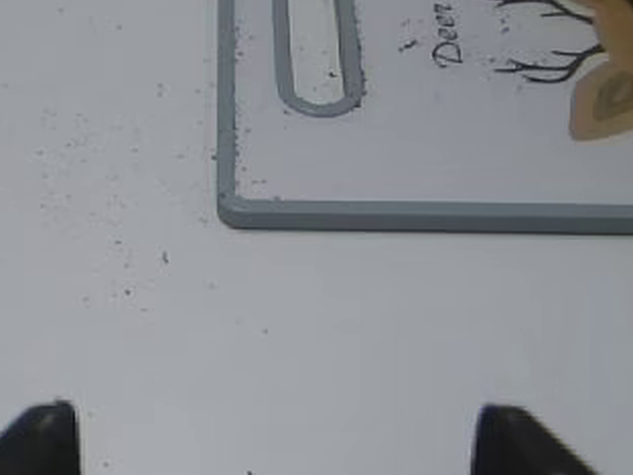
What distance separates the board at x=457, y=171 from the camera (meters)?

Approximately 0.432 meters.

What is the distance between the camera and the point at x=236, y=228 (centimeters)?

About 41.2 centimeters from the camera.

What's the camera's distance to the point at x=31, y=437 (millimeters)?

Approximately 105 millimeters.

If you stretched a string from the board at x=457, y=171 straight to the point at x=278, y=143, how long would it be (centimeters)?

roughly 7.8 centimeters

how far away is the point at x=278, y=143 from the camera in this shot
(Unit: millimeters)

436 millimeters from the camera.

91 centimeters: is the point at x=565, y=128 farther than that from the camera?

No.

